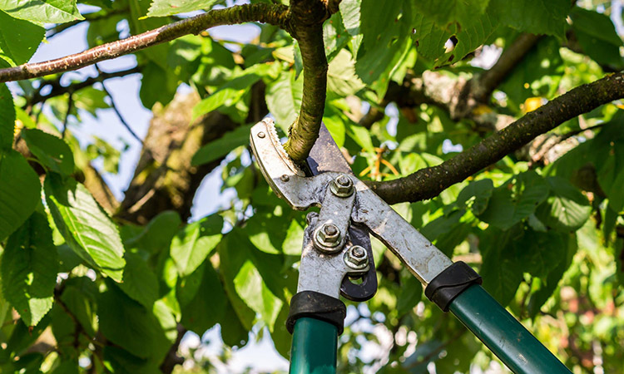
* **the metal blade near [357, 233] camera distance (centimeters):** 68.5
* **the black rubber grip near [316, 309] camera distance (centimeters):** 62.2
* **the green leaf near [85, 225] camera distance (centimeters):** 83.1
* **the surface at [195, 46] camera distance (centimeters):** 113.8
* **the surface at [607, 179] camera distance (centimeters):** 88.2
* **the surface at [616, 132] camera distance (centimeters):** 88.8
